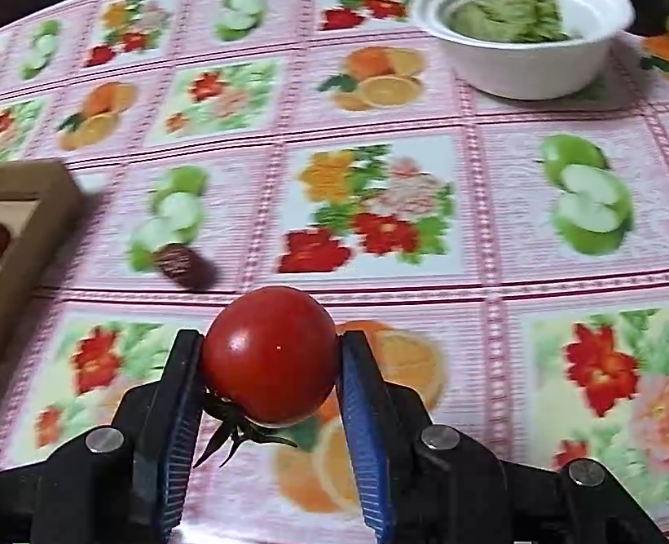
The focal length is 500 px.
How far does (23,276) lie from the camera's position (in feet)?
0.888

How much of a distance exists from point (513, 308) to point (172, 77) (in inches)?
13.48

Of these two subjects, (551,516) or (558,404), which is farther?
(558,404)

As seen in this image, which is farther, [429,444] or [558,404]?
[558,404]

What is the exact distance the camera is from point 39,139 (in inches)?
15.47

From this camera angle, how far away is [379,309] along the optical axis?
9.24 inches

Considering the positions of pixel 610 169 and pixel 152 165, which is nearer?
pixel 610 169

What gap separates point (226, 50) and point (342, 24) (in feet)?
0.346

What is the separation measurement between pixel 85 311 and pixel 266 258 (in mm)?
113

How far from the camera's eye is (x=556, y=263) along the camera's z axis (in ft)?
0.748

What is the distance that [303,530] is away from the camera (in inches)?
7.02

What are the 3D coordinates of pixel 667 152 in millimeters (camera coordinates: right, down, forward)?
(202, -63, 245)

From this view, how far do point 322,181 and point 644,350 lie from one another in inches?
7.85

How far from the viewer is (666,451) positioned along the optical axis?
16.3cm

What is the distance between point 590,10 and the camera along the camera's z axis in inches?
11.01

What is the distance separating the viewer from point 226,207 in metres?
0.294

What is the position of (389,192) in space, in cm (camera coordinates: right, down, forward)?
(3.1, -4.3, 27.6)

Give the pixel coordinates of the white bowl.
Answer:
[524, 38]
